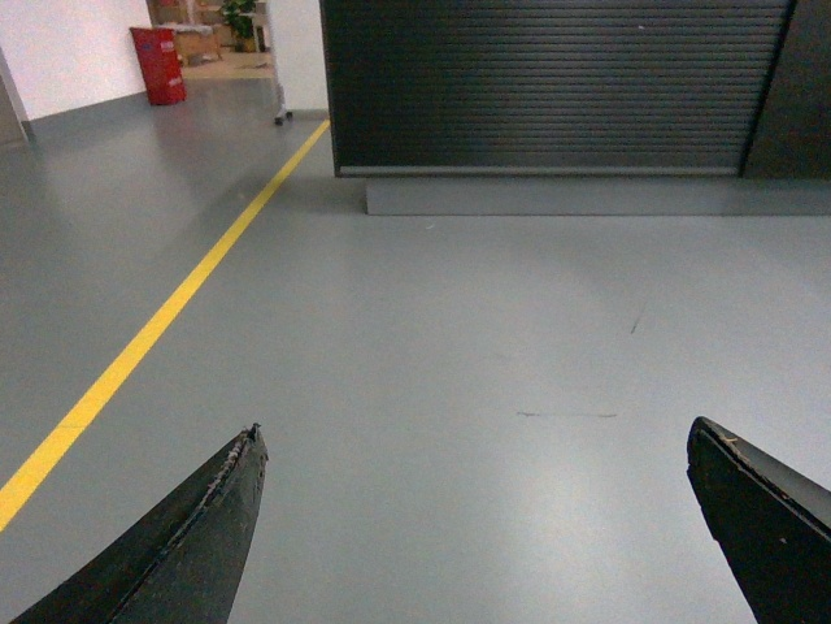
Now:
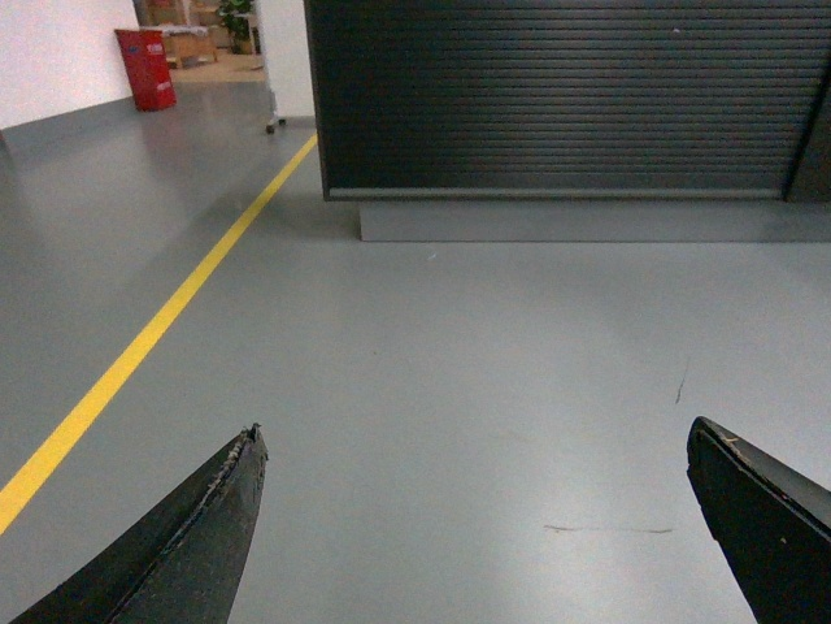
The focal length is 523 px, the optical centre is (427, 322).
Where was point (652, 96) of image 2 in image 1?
[624, 85]
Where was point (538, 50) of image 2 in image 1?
[524, 44]
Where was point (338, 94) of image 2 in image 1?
[349, 82]
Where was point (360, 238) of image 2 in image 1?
[366, 212]
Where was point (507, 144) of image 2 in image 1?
[497, 127]
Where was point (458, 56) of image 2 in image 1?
[455, 49]
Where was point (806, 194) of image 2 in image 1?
[758, 171]
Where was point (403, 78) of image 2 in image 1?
[406, 69]
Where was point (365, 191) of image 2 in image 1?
[373, 169]
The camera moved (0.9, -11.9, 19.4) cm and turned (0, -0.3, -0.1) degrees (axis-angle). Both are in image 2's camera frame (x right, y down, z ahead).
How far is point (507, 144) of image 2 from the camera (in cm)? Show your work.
In image 1: (497, 127)
Lens distortion: small
With the camera's turn undone = (497, 127) rotated by (0, 0.3, 0.1) degrees = (500, 127)
Parallax in y = 127 − 144 = -17 px
Pixels from centre = 127 − 322 = -195 px
Depth = (focal length × move down − pixels from centre × move ahead) / parallax = (523 × (-11.9) − (-195) × 19.4) / (-17) = (-6223.7 − (-3783)) / (-17) = -2440.7 / (-17) = 143.6 cm
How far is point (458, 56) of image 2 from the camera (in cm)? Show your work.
In image 1: (455, 49)
Lens distortion: small
With the camera's turn undone = (455, 49) rotated by (0, 0.3, 0.1) degrees = (458, 49)
Parallax in y = 49 − 56 = -7 px, too small to triangulate
Depth ≈ 130.0 cm
